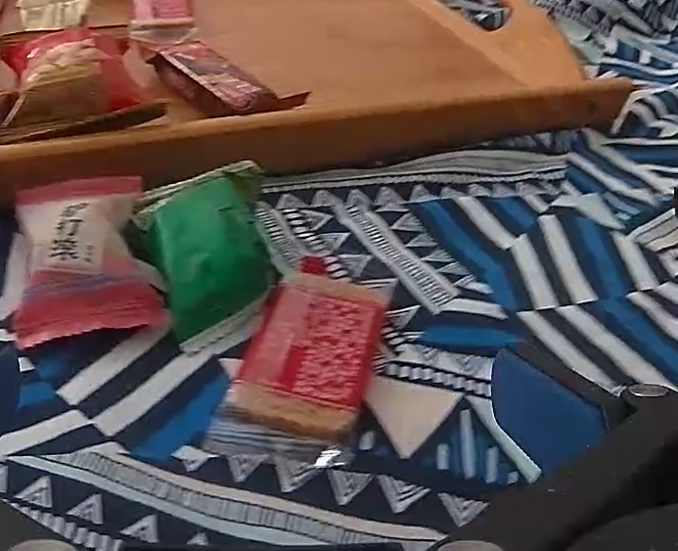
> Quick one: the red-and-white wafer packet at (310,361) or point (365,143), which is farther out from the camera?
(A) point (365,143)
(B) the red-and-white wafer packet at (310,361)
A
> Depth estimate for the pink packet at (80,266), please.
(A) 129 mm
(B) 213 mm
B
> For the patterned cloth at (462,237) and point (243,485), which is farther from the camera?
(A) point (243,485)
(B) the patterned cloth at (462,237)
B
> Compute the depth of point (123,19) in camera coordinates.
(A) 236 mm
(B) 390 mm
B
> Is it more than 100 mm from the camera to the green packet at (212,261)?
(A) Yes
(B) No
A
